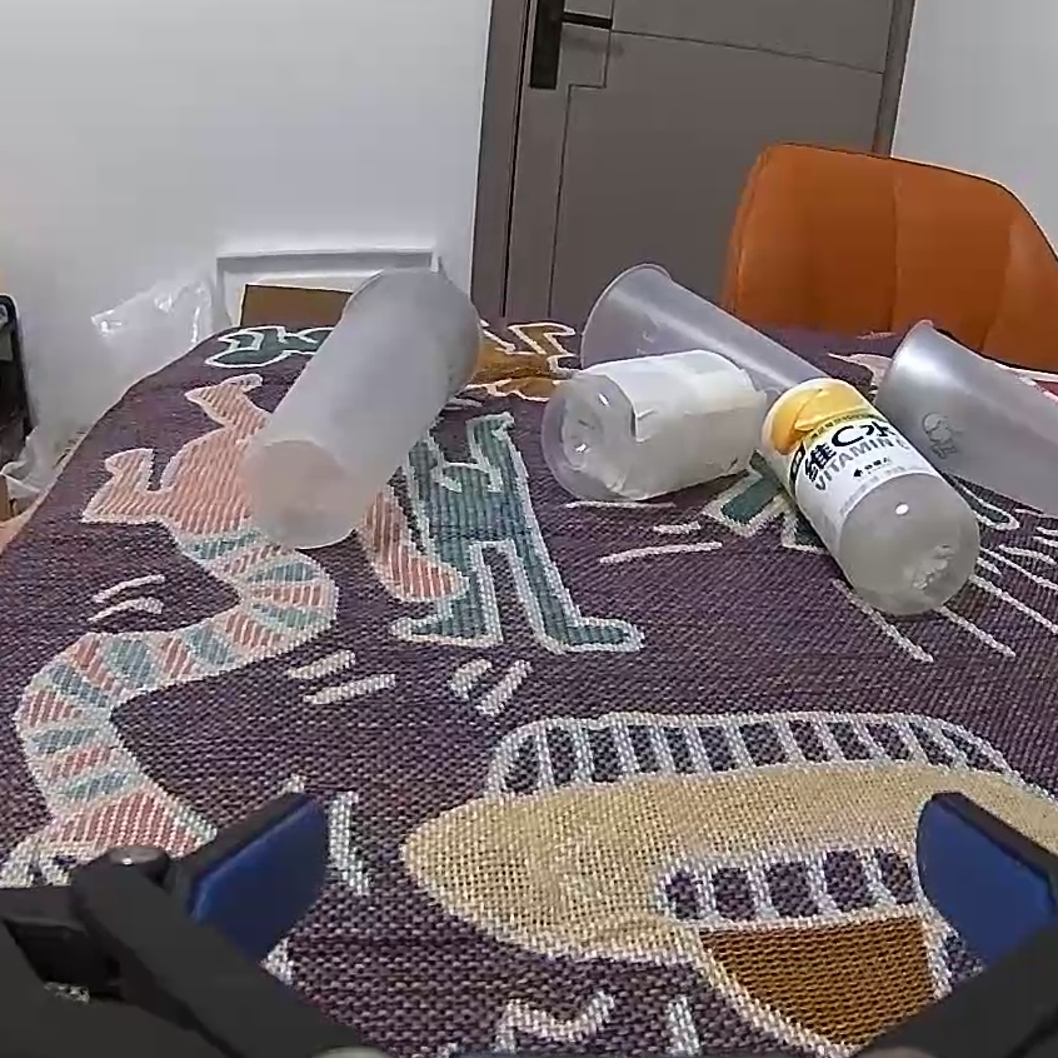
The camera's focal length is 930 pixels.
[request] Ranked by vertical place in the image, with rank 1 nearest the top edge, which of the back cup or the yellow-labelled vitamin bottle @ (868, 497) has the lower-numbered rank?
A: the yellow-labelled vitamin bottle
B: the back cup
[reply] B
[request] From the camera's view, which side of the back cup faces away from the yellow-labelled vitamin bottle @ (868, 497), right or left, so a sideways reach there won't hit the yellow-labelled vitamin bottle @ (868, 497)?
A: left
B: right
[reply] A
[request] For someone standing across from the camera and looking straight back at it, is the yellow-labelled vitamin bottle @ (868, 497) to the right or left of the white-labelled bottle @ (654, 427)?
A: right
B: left
[reply] B
